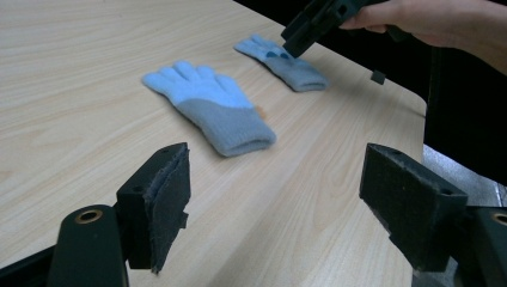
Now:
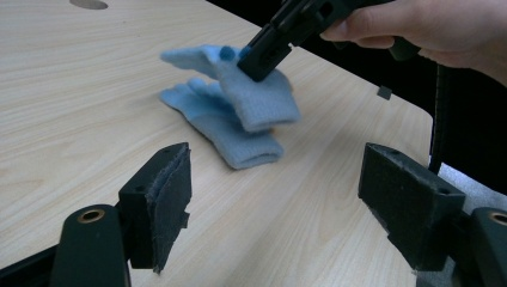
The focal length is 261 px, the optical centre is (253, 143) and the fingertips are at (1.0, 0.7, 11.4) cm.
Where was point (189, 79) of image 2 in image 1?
[175, 62]
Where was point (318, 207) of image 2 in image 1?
[312, 195]
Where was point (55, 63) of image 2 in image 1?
[26, 44]
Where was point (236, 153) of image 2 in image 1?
[225, 140]
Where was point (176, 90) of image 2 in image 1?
[160, 73]
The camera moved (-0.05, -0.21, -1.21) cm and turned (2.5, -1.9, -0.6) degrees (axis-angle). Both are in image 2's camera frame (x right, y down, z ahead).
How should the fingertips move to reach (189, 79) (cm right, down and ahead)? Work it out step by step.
In image 1: (175, 62)
Lens distortion: small
Corrected for the turn = (175, 62) rotated by (-2.5, 1.9, 0.6) degrees = (186, 74)
Shift in y = 74 - 79 = -5 px, too small to triangulate
Estimated depth ≈ 28.8 cm
Right of the camera = (x - centre x) · depth / focal length = (189 - 253) · 28.8 / 261 = -7.1 cm
Down from the camera = (y - centre y) · depth / focal length = (79 - 143) · 28.8 / 261 = -7.1 cm
From the fingertips = (right, down, depth) - fingertips = (-7.1, -7.1, 28.8) - (1.0, 0.7, 11.4) = (-8.1, -7.8, 17.4) cm
Between the fingers? no
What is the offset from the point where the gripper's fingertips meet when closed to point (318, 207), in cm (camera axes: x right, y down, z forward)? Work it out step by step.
In image 1: (312, 195)
Lens distortion: small
Corrected for the turn = (312, 195) rotated by (-2.5, 1.9, 0.6) degrees = (321, 208)
Shift in x = 321 - 318 = 3 px, too small to triangulate
Estimated depth ≈ 21.0 cm
Right of the camera = (x - centre x) · depth / focal length = (318 - 253) · 21.0 / 261 = 5.2 cm
Down from the camera = (y - centre y) · depth / focal length = (207 - 143) · 21.0 / 261 = 5.1 cm
From the fingertips = (right, down, depth) - fingertips = (5.2, 5.1, 21.0) - (1.0, 0.7, 11.4) = (4.2, 4.4, 9.6) cm
Between the fingers? no
